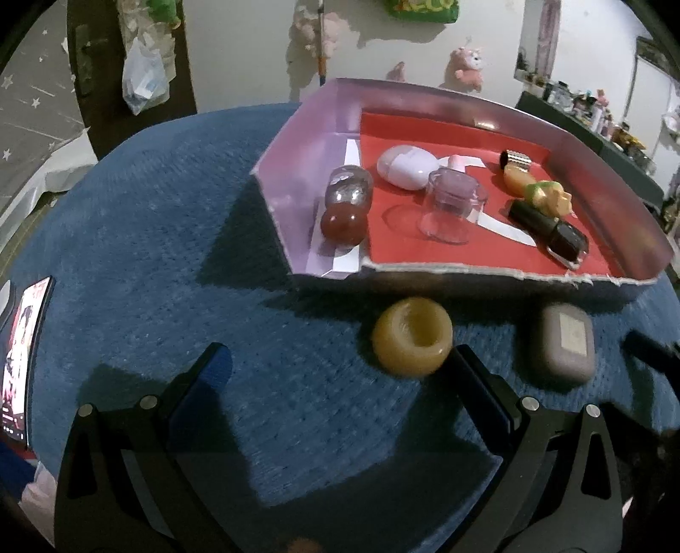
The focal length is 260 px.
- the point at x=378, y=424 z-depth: 9 cm
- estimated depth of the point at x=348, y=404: 10 cm
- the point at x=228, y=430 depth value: 9 cm
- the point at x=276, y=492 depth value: 7 cm
